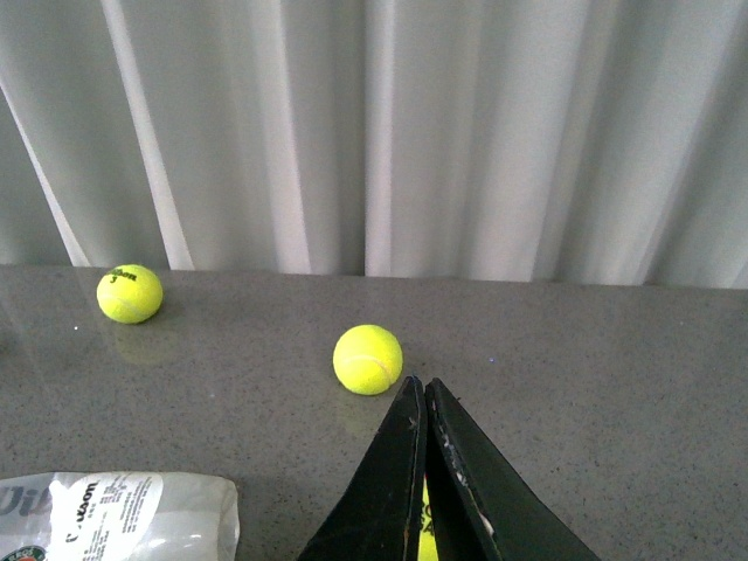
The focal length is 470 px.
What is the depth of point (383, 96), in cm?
51.3
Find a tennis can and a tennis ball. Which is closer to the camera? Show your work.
Tennis can: at (113, 514), depth ≈ 26.2 cm
Tennis ball: at (366, 359), depth ≈ 42.8 cm
Compare the depths: 26.2 < 42.8
Answer: tennis can
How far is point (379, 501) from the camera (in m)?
0.07
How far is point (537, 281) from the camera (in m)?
0.67
